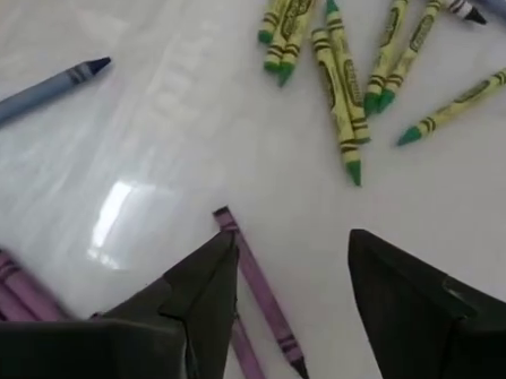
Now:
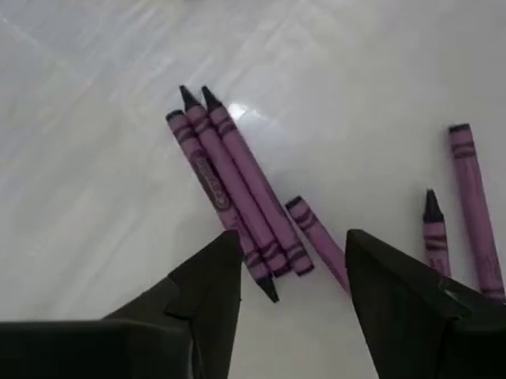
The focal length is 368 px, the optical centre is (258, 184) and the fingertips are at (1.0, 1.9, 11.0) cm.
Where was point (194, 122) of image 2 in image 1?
out of view
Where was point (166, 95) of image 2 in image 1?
out of view
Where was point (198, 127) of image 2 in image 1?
out of view
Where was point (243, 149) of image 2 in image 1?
[30, 286]
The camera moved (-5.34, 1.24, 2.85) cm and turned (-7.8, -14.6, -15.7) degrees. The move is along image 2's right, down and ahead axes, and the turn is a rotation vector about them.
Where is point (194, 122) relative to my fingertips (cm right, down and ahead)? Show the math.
In image 1: out of view, so can't triangulate
Depth by eye ≈ 14.5 cm
Right of the camera = (x − centre x) × depth / focal length = (194 − 258) × 14.5 / 368 = -2.5 cm
Down from the camera = (y − centre y) × depth / focal length = (122 − 184) × 14.5 / 368 = -2.4 cm
From the fingertips = (right, down, depth) − fingertips = (-2.5, -2.4, 14.5) − (1.0, 1.9, 11.0) = (-3.5, -4.3, 3.5) cm
Between the fingers? no
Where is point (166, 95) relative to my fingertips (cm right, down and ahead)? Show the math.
In image 1: out of view, so can't triangulate
Depth by eye ≈ 15.1 cm
Right of the camera = (x − centre x) × depth / focal length = (166 − 258) × 15.1 / 368 = -3.8 cm
Down from the camera = (y − centre y) × depth / focal length = (95 − 184) × 15.1 / 368 = -3.7 cm
From the fingertips = (right, down, depth) − fingertips = (-3.8, -3.7, 15.1) − (1.0, 1.9, 11.0) = (-4.8, -5.6, 4.1) cm
Between the fingers? no
